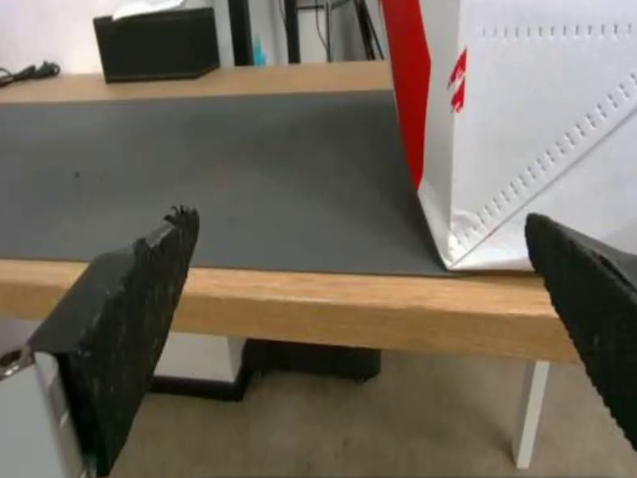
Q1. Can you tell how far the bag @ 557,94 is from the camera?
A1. Around 199 mm.

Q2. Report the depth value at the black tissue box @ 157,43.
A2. 758 mm, roughly.

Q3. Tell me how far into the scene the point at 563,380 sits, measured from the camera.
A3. About 1143 mm from the camera.

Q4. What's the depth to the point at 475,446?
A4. Depth: 1038 mm.

